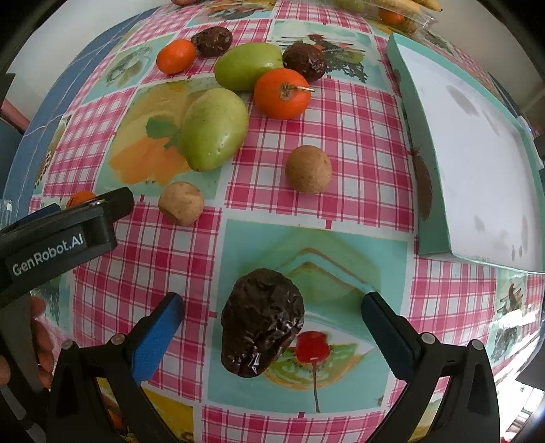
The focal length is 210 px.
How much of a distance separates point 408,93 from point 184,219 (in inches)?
7.27

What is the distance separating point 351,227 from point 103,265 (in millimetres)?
168

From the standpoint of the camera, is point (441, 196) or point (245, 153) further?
point (245, 153)

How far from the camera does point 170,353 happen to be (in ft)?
0.328

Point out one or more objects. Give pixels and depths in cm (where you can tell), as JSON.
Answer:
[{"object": "wrinkled dark fruit", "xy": [262, 325], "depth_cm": 8.1}, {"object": "white floor", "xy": [474, 153]}, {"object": "stem", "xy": [303, 88], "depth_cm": 9.9}]

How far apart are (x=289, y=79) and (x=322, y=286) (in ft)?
0.400

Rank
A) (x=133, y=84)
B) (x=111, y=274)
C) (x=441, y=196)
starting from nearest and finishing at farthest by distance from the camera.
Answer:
(x=441, y=196) < (x=111, y=274) < (x=133, y=84)

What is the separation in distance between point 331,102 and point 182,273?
6.16 inches

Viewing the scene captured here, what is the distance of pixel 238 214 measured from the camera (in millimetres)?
117

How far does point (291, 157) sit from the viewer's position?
0.337 feet

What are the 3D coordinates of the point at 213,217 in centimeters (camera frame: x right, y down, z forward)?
(-3.3, -0.9, 11.7)

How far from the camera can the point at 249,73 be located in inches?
4.23

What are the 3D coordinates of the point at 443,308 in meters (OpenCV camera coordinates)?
(0.122, 0.053, 0.104)

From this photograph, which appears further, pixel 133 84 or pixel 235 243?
pixel 133 84

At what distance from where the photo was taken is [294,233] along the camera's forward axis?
115mm

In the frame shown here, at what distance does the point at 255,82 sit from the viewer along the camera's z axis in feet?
0.376

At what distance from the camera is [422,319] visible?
104 mm

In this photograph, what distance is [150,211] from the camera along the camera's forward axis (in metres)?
0.119
